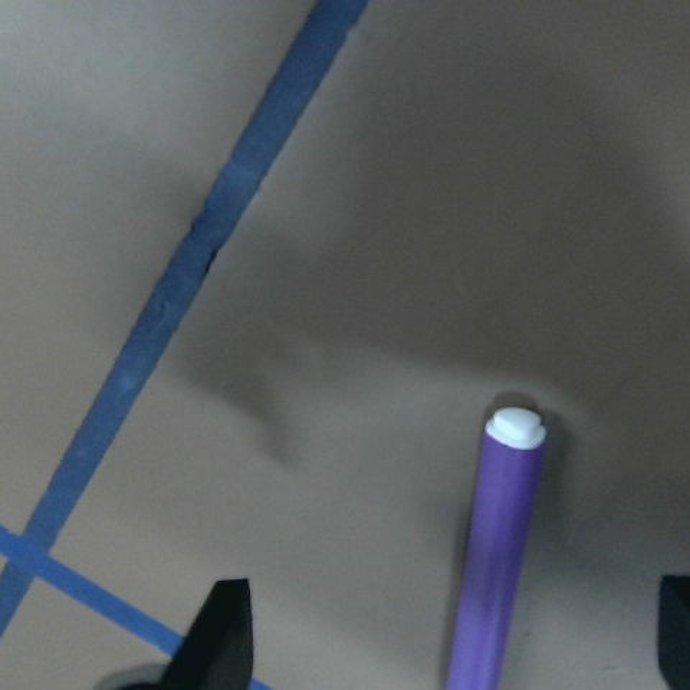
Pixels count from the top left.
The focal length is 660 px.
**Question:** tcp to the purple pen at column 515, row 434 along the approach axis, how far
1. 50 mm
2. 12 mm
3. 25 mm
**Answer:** 2

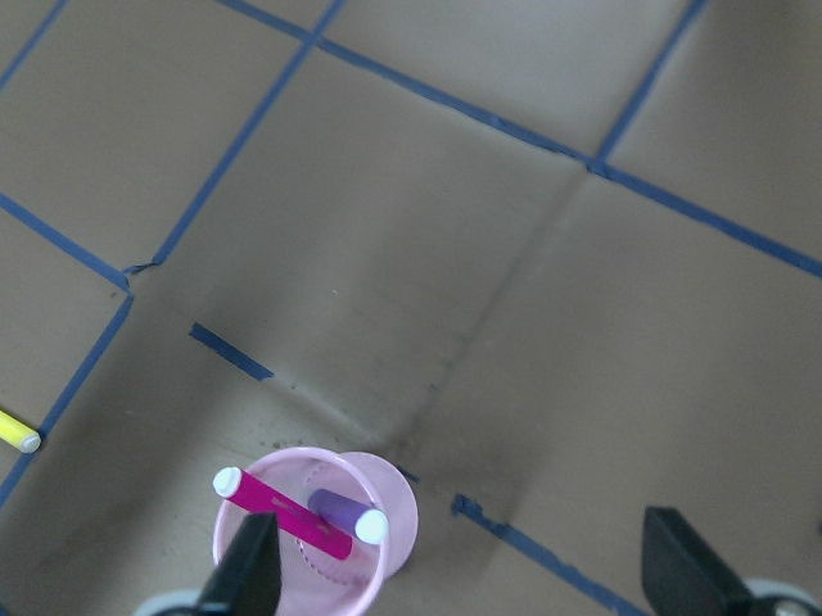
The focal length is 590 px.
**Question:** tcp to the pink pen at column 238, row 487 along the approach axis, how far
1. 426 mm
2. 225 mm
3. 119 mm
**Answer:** 3

